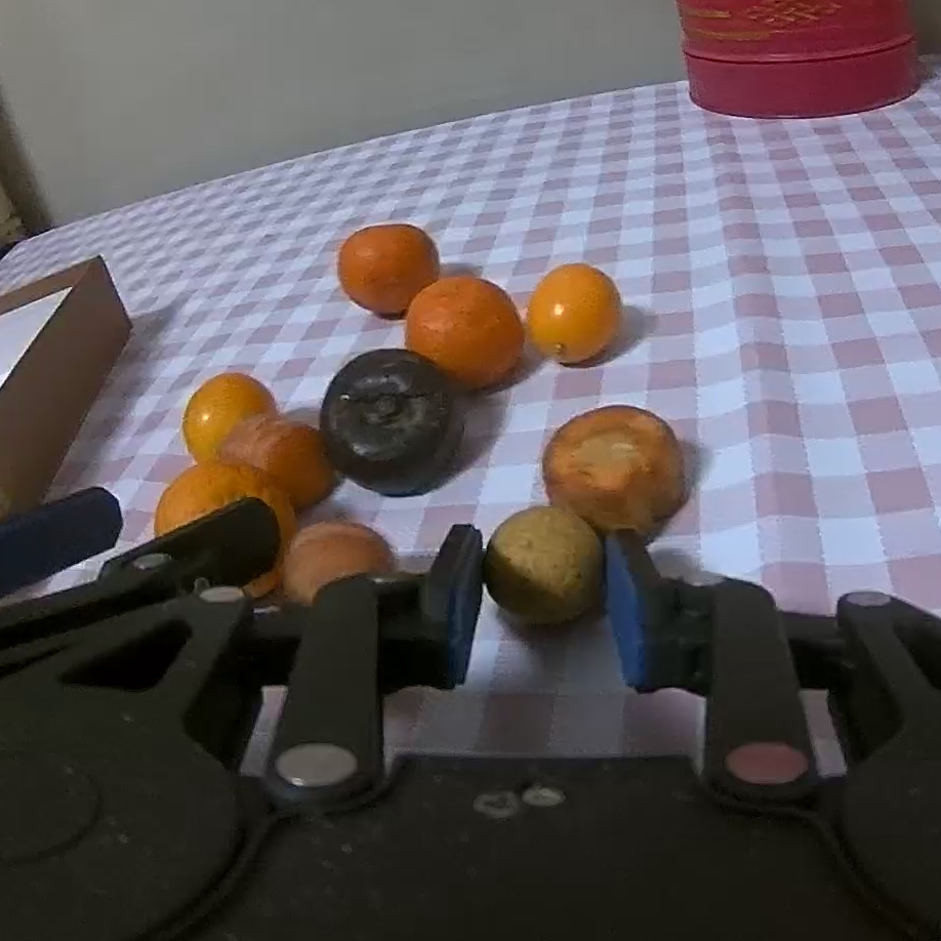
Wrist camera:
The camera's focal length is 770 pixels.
Prompt: From this vantage point, how far off is the orange near [462, 324]? Tell me briefly.
Response: 237 mm, roughly.

Prompt: is the dark fruit near [395, 416] thinner than 20 mm across
(yes/no)
Response: No.

Prompt: How far off is the dark fruit near [395, 416] from whoever took this picture? Tell me briefly.
Response: It's roughly 210 mm from the lens.

